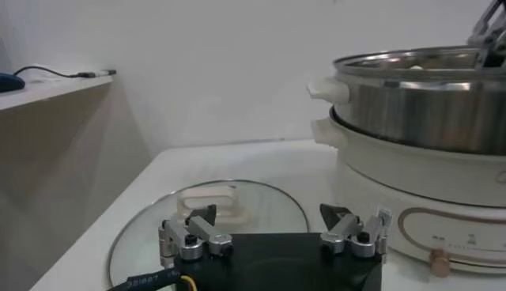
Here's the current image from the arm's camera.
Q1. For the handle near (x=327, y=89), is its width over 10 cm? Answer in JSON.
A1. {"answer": false}

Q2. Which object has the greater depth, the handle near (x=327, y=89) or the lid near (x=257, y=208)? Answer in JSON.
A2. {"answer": "lid"}

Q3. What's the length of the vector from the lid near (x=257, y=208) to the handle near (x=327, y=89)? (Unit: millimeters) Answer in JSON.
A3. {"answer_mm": 218}

